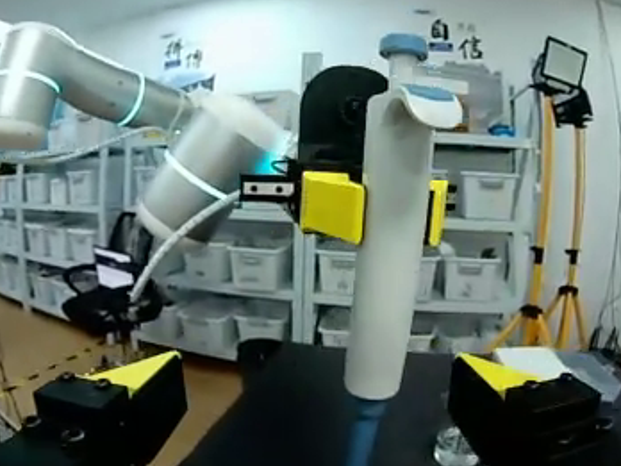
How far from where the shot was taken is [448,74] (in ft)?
7.016

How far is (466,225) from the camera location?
1.723m

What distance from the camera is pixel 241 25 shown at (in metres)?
2.452

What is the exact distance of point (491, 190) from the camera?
65.72 inches

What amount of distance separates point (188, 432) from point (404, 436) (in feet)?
4.548

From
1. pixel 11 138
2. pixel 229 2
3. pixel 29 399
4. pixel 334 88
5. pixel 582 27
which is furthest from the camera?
pixel 229 2

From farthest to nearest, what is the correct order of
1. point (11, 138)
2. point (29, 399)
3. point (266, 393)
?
point (29, 399) → point (266, 393) → point (11, 138)

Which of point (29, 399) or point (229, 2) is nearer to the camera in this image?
point (29, 399)

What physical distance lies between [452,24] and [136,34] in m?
2.554

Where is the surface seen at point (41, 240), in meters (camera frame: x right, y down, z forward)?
(-2.189, 0.069, 2.504)

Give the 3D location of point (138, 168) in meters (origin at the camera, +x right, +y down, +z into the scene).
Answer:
(-1.043, -0.384, 2.091)

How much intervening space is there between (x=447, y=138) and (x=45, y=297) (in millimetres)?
3186

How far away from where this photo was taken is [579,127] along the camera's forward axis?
1579 millimetres

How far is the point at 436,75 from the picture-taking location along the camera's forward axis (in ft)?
7.094

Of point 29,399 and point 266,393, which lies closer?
point 266,393

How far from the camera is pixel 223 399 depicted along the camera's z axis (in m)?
1.796

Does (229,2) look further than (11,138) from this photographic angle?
Yes

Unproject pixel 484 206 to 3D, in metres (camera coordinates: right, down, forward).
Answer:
(0.849, -0.129, 1.702)

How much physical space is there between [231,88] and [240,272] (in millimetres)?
1352

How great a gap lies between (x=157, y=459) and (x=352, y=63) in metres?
2.455

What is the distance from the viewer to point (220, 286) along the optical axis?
6.718 ft

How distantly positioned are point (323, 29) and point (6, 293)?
3.718 metres

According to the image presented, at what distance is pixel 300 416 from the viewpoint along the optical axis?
1.598ft
